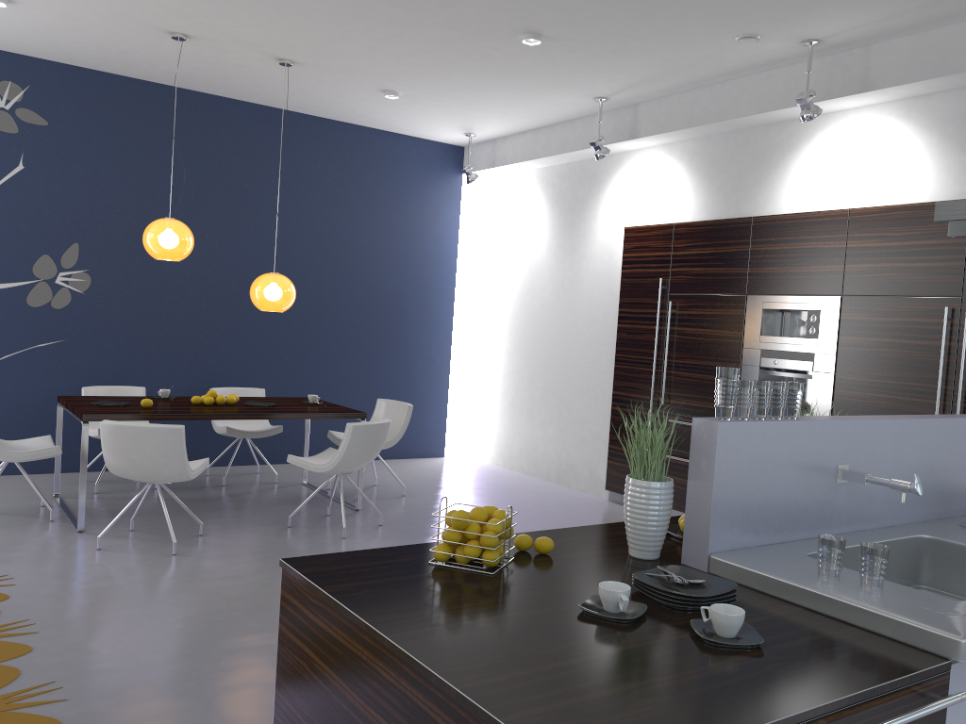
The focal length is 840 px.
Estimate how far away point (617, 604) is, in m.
2.02
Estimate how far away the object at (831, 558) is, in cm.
225.5
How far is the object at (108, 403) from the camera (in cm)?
600.5
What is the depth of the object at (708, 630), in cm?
193.2
